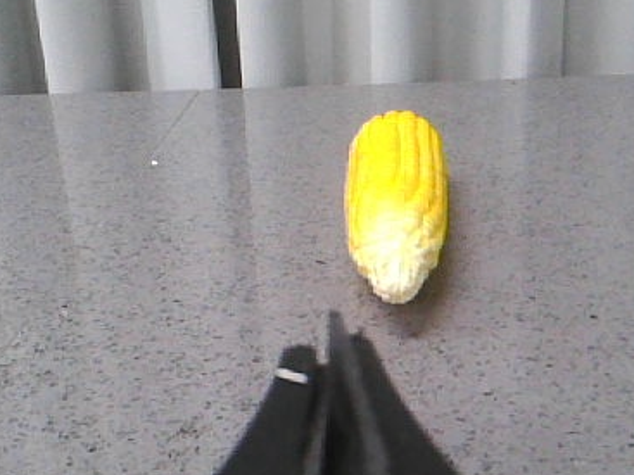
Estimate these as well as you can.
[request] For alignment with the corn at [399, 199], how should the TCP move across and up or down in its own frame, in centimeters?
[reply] Right by 3.2 centimeters; down by 6.9 centimeters.
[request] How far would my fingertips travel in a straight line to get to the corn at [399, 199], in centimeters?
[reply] Approximately 25.4 centimeters.
